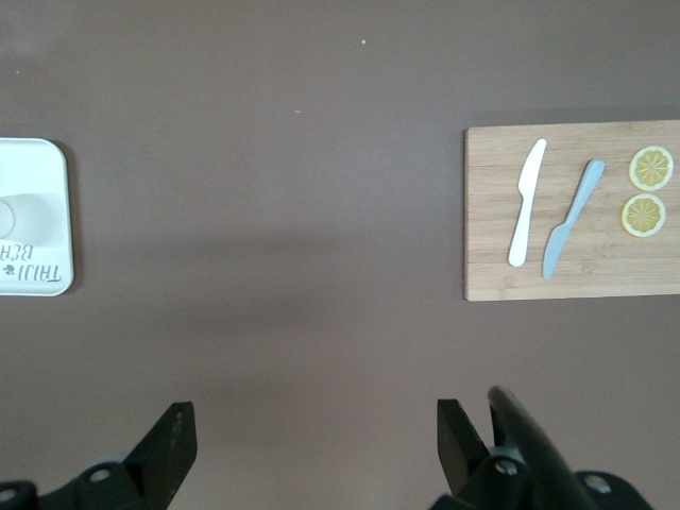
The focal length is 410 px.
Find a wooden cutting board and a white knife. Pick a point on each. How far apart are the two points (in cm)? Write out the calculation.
Wooden cutting board: pixel (602, 260), depth ≈ 57.0 cm
White knife: pixel (532, 165), depth ≈ 55.0 cm
Gap in the image plane ≈ 16.8 cm
Depth gap = 57.0 - 55.0 = 2.0 cm
Distance = √(gap in the image plane² + depth gap²) = √(16.8² + 2.0²) = 16.9 cm
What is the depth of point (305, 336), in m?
0.601
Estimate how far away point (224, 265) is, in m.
0.588
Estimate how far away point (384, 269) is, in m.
0.587
